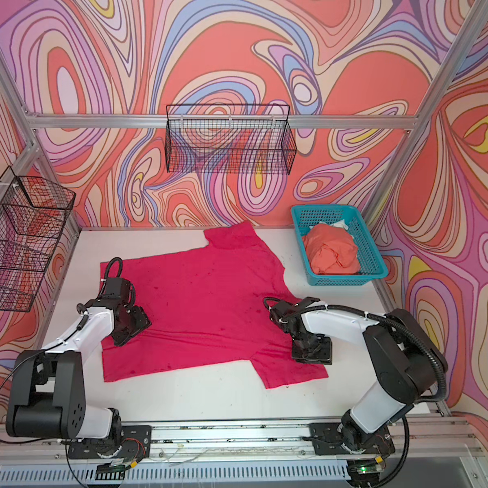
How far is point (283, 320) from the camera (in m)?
0.697
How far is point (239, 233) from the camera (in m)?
1.232
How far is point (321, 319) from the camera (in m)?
0.625
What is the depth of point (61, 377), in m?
0.438
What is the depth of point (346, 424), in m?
0.669
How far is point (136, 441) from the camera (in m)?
0.740
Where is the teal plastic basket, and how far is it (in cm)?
(303, 218), 120.7 cm
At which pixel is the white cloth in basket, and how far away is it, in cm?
(343, 226), 120.3 cm
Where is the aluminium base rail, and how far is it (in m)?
(227, 455), 0.736 m
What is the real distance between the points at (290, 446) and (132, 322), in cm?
50.6
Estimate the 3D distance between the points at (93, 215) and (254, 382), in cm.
88.6
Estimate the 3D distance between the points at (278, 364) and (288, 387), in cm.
7.0
